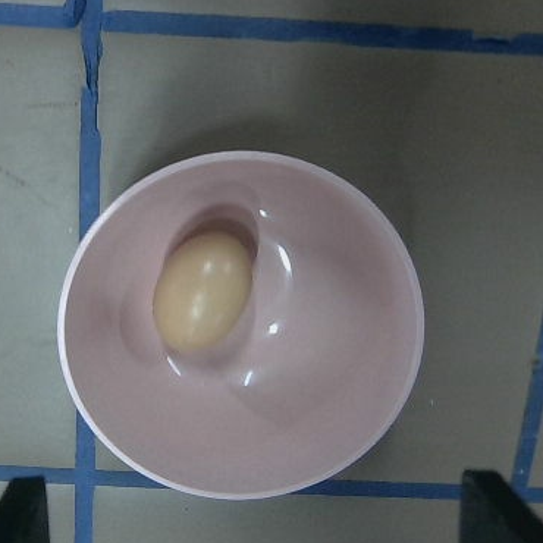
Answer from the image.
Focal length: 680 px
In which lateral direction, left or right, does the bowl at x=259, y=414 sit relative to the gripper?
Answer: right
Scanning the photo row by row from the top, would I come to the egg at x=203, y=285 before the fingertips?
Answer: yes
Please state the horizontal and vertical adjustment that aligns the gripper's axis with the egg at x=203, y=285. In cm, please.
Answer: 1.0 left, then 2.3 up
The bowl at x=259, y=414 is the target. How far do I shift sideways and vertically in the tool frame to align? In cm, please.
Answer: 1.7 right, then 4.2 down
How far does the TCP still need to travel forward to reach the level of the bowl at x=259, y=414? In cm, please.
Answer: 16.6
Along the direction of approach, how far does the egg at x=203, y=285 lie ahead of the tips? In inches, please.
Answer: 6.1
